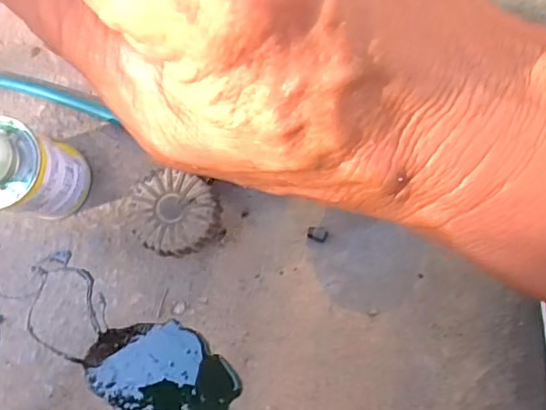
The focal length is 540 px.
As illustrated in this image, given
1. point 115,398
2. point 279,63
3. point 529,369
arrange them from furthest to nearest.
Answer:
point 115,398 > point 529,369 > point 279,63

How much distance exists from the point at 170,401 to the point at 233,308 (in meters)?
0.092

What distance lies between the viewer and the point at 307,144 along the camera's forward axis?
0.348 feet

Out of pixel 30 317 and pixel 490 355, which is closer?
pixel 490 355

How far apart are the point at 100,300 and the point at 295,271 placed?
168mm

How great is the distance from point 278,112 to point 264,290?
356 millimetres

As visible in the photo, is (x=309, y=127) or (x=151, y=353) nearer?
(x=309, y=127)

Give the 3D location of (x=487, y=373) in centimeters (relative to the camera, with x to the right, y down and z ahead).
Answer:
(16.2, 12.7, 40.3)

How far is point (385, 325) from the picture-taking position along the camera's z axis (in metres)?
0.424

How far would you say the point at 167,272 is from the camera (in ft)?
1.482

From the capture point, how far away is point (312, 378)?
17.00 inches

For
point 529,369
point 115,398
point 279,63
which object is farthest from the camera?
point 115,398

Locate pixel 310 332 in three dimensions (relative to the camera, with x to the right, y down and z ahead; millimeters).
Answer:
(30, 103, 434)

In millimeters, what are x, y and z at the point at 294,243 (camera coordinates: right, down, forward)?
(18, 32, 444)

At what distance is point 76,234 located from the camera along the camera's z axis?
18.12 inches

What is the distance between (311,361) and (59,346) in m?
0.212

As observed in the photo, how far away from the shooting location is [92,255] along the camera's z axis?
45.7 centimetres

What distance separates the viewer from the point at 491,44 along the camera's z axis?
1.526 feet

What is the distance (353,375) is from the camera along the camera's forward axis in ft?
1.398

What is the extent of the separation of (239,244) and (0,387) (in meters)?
0.239

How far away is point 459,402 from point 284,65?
38.9 centimetres

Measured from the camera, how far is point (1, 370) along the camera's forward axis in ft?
1.503
